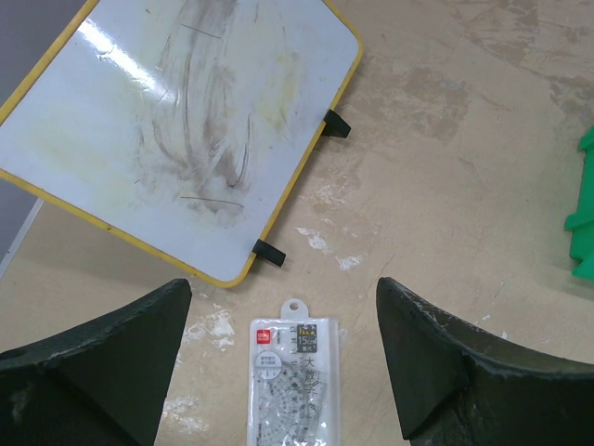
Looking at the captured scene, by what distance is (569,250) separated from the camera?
0.348 m

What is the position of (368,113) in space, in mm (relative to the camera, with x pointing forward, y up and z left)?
(394, 123, -72)

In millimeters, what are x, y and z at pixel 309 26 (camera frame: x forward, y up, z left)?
(354, 197, -8)

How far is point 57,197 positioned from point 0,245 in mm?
183

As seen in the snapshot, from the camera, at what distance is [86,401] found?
0.247 feet

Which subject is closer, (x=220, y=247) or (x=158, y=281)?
(x=220, y=247)

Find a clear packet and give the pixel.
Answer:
(295, 373)

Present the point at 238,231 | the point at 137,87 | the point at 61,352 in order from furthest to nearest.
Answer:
the point at 238,231, the point at 137,87, the point at 61,352

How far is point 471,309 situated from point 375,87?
0.832ft

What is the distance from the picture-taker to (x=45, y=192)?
249 mm

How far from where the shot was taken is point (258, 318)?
338 millimetres

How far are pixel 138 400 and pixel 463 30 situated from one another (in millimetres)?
483

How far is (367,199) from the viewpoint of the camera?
36.8 centimetres

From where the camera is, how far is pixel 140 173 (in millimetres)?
280

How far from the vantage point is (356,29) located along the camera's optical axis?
1.388ft

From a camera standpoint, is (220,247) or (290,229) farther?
(290,229)

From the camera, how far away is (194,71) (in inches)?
11.77

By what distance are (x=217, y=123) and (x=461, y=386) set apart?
0.940 feet
